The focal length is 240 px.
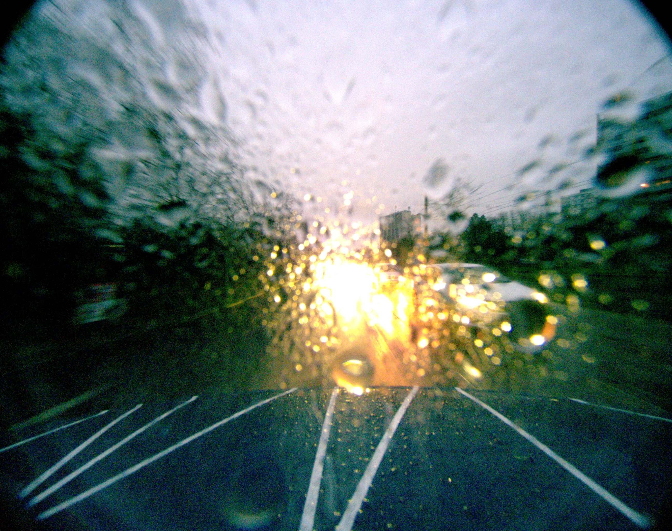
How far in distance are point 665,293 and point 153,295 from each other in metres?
23.1

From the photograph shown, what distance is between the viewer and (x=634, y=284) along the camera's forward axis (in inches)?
576

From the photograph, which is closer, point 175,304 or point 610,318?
point 610,318

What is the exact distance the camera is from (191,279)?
14270 millimetres

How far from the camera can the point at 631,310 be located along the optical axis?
22.6ft

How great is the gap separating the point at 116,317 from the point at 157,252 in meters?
9.53

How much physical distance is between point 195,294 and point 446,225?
1740 centimetres

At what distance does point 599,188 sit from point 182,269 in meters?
31.0

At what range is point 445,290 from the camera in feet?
20.0

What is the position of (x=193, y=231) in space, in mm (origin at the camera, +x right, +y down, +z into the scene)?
(-11559, -2938, 18931)

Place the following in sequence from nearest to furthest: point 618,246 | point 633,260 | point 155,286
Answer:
point 155,286 → point 633,260 → point 618,246

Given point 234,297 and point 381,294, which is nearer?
point 234,297

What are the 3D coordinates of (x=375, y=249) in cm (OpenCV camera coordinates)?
(953, -467, 5844)

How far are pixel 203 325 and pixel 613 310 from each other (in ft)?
39.8

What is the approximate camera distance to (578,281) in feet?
56.6

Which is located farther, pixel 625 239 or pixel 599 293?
pixel 625 239

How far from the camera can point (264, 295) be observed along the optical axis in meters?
14.0

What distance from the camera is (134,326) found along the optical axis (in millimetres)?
6533

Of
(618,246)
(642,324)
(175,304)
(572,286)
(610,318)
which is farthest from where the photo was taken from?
(618,246)

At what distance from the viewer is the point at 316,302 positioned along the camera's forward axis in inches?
410

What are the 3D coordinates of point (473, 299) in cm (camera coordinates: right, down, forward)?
(320, 73, 555)

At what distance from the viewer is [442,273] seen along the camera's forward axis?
23.2 ft

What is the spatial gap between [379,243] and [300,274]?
19.7 m
